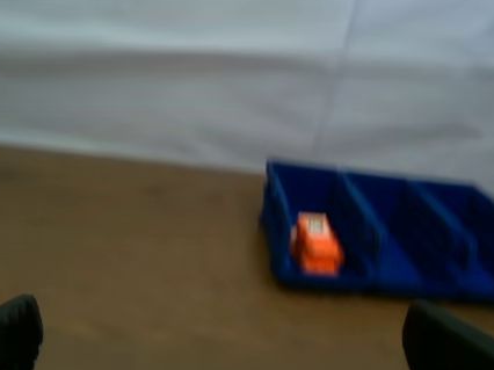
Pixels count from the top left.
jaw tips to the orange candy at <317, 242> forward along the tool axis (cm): 26.1
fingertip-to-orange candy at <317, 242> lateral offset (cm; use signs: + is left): -9.1
